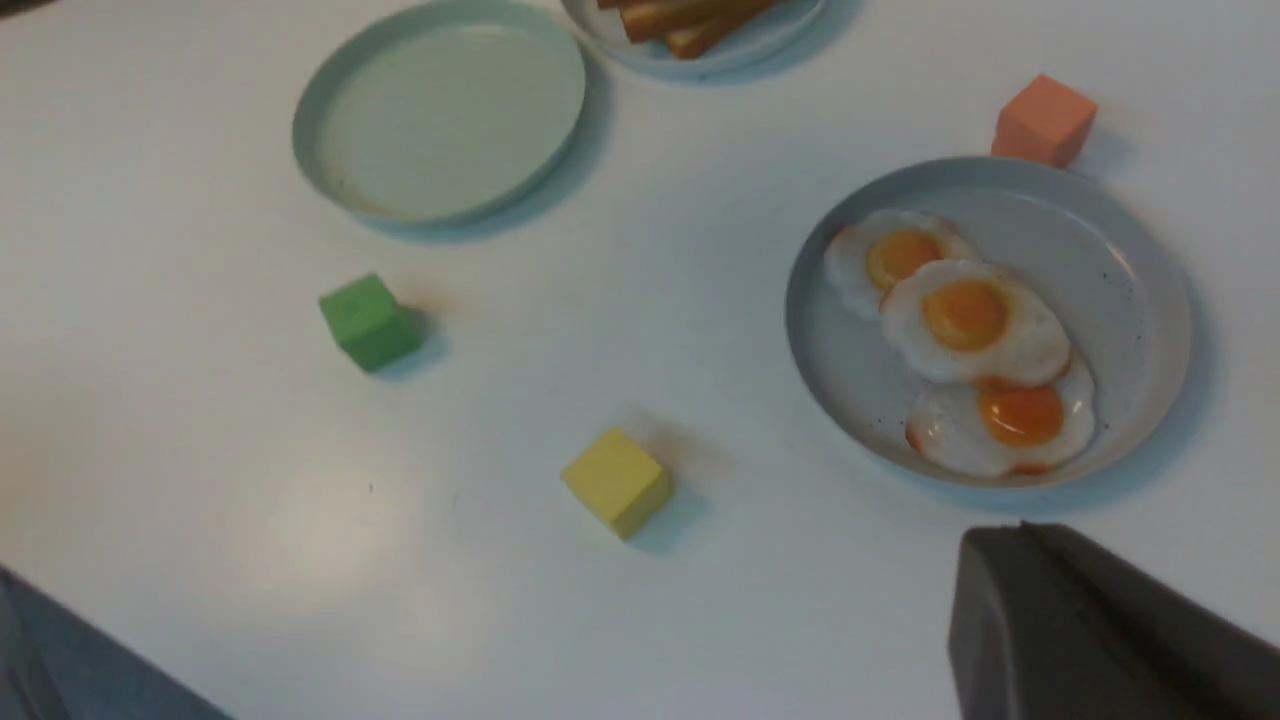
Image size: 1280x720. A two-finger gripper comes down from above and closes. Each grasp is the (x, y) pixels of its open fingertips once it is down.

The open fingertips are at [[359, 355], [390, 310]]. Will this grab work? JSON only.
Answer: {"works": false, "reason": "too_narrow"}

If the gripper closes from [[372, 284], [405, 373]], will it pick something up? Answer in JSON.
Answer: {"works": true}

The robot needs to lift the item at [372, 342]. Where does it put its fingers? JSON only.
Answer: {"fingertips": [[331, 355], [427, 307]]}

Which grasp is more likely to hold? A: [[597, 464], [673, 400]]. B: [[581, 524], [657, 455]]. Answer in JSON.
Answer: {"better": "B", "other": "finger_hits_object"}

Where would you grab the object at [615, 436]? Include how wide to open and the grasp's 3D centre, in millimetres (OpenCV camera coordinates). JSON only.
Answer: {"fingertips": [[581, 534], [664, 451]], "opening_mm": 57, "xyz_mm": [-17, 56, 435]}

